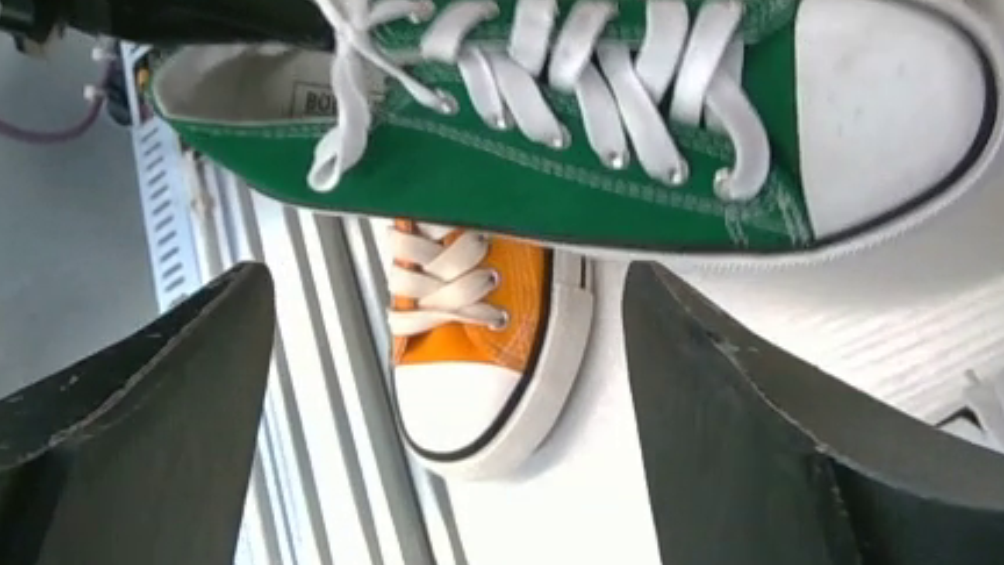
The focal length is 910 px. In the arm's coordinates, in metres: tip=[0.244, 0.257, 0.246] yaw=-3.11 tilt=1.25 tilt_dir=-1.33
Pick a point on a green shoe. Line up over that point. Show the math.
Green shoe: pixel (610, 119)
Spot straight below the gripper: (787, 382)
Gap right in the picture ≈ -0.012 m
Gap up in the picture ≈ 0.064 m
Picture right, in the arm's axes = (cos(yaw), sin(yaw)) = (cos(-3.11), sin(-3.11)) = (-1.000, -0.032)
Picture up, in the arm's axes = (-sin(yaw), cos(yaw)) = (0.032, -1.000)
Move = gap right · picture right + gap up · picture up = -0.012 · (-1.000, -0.032) + 0.064 · (0.032, -1.000) = (0.014, -0.064) m
Target = tip + move = (0.244, 0.257) + (0.014, -0.064) = (0.258, 0.193) m
Distance to move = √(0.014² + (-0.064)²) = 0.066 m
Lined up before moving (within 0.02 m)? 0.066 ≥ 0.02, so no
